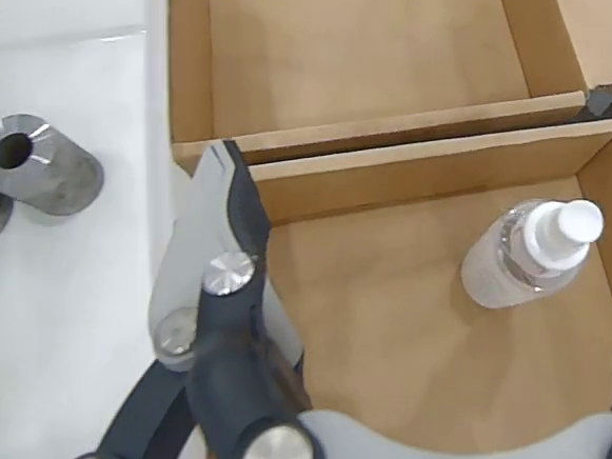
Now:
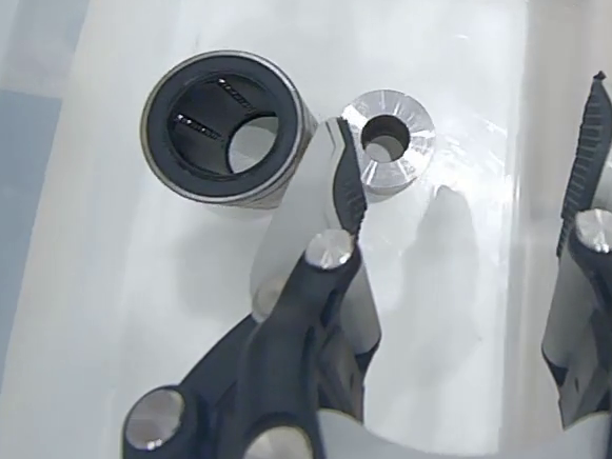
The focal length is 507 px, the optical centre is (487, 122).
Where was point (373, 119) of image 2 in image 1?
[4, 139]
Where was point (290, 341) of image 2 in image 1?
on the gripper
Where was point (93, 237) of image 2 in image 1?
out of view
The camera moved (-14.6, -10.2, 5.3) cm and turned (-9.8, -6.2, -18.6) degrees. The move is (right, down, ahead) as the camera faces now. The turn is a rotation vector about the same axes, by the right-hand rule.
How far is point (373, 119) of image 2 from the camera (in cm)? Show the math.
In image 1: (4, 139)
Lens distortion: too large to triangulate
Depth by eye ~ 19.4 cm
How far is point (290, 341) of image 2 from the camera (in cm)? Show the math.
In image 1: it moves with the camera, so can't triangulate
Depth by eye ~ 7.2 cm
